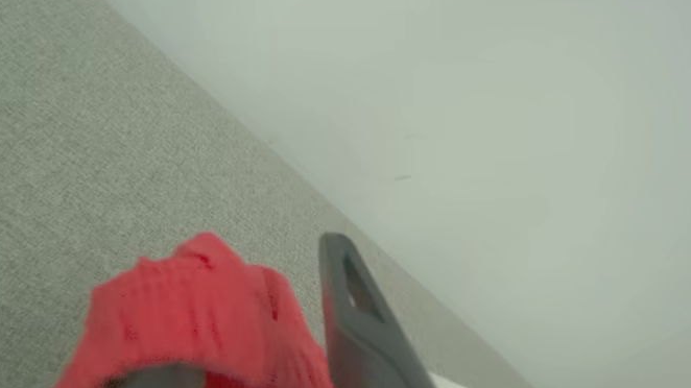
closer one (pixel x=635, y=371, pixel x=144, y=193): pixel x=144, y=193
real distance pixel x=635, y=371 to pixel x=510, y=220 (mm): 296
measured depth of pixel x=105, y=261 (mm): 178
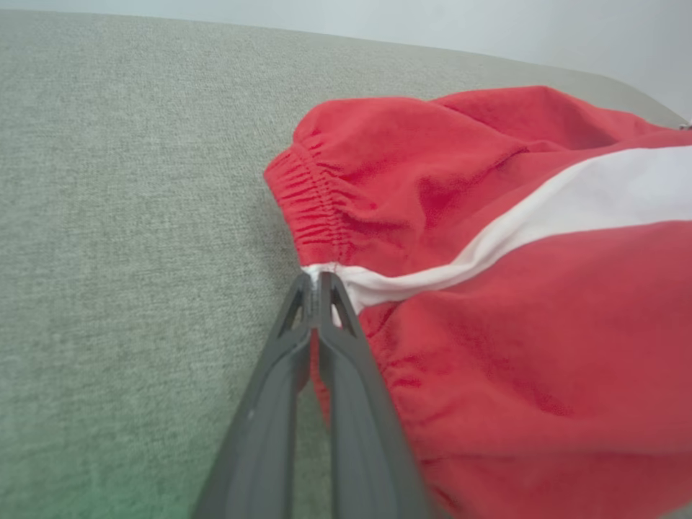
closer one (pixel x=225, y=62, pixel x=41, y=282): pixel x=41, y=282
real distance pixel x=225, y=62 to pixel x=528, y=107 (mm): 176
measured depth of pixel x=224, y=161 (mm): 150
